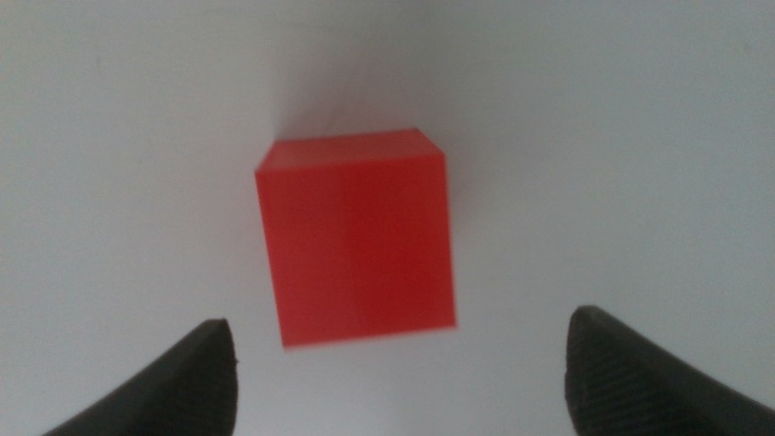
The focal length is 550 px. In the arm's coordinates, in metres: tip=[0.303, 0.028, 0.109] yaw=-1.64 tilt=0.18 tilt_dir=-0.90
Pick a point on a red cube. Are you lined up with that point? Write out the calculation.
Red cube: pixel (355, 239)
Going straight down, the gripper lands at: (389, 313)
Error right in the picture ≈ -0.008 m
Error up in the picture ≈ 0.020 m
Picture right, in the arm's axes = (cos(yaw), sin(yaw)) = (cos(-1.64), sin(-1.64)) = (-0.069, -0.998)
Picture up, in the arm's axes = (-sin(yaw), cos(yaw)) = (0.998, -0.069)
Move = error right · picture right + error up · picture up = -0.008 · (-0.069, -0.998) + 0.020 · (0.998, -0.069) = (0.021, 0.007) m
Target = tip + move = (0.303, 0.028) + (0.021, 0.007) = (0.324, 0.035) m
Distance to move = √(0.021² + 0.007²) = 0.022 m
Lined up (within 0.02 m)? 0.022 ≥ 0.02, so no
